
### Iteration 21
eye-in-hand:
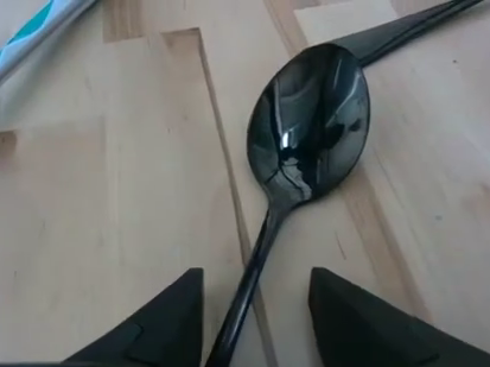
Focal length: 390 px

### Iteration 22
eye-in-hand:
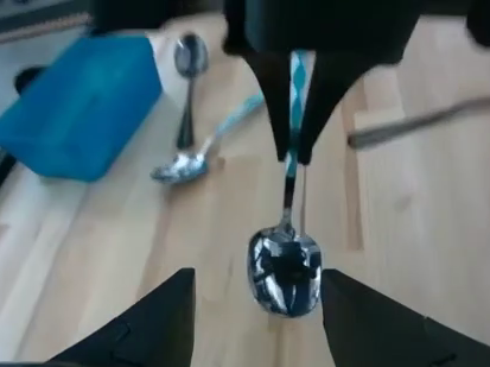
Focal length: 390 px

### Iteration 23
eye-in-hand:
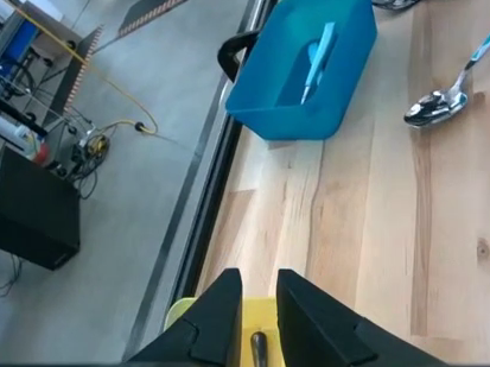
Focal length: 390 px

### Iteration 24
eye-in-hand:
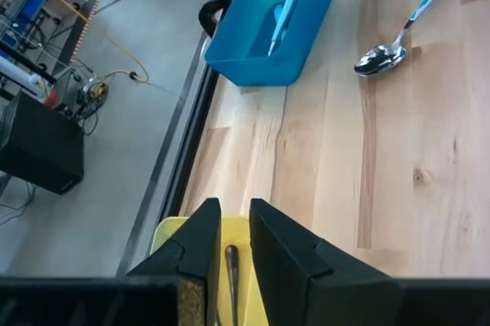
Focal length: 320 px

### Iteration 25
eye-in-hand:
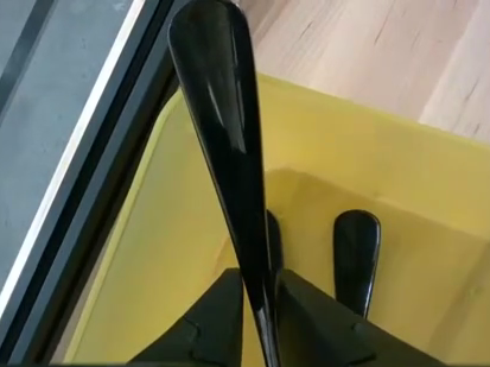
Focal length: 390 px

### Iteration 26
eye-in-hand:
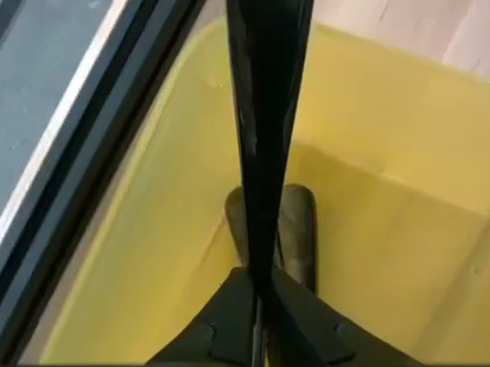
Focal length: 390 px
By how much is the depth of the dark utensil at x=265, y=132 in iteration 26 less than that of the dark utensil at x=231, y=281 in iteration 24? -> 0.267 m
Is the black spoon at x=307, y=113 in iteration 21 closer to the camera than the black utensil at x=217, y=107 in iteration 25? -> no
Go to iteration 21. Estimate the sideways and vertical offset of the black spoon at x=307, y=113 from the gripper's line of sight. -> right 0.017 m, then up 0.045 m
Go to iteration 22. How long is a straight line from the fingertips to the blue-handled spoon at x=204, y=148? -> 0.299 m
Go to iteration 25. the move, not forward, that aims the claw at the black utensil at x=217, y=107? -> left 0.012 m, then up 0.049 m
